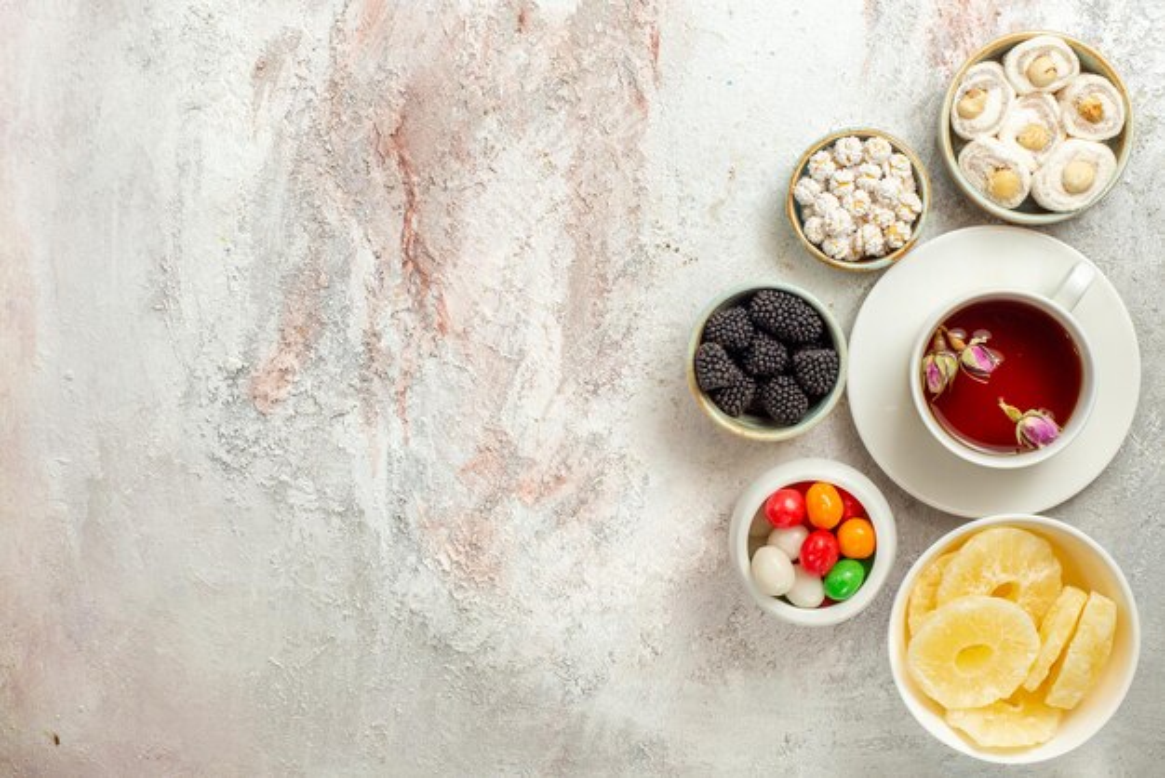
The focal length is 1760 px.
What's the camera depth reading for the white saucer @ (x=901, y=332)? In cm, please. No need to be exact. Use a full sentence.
The range from the camera to the white saucer @ (x=901, y=332) is 91 centimeters.
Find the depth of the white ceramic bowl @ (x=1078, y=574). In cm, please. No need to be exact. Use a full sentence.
The white ceramic bowl @ (x=1078, y=574) is at a depth of 90 centimeters.
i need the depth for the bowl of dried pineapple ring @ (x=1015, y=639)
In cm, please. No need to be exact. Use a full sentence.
The bowl of dried pineapple ring @ (x=1015, y=639) has a depth from the camera of 87 centimeters.
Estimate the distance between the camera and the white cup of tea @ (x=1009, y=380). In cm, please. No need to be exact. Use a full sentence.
The white cup of tea @ (x=1009, y=380) appears at a camera distance of 90 centimeters.
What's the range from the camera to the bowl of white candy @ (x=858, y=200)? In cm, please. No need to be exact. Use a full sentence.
The distance from the camera to the bowl of white candy @ (x=858, y=200) is 91 centimeters.
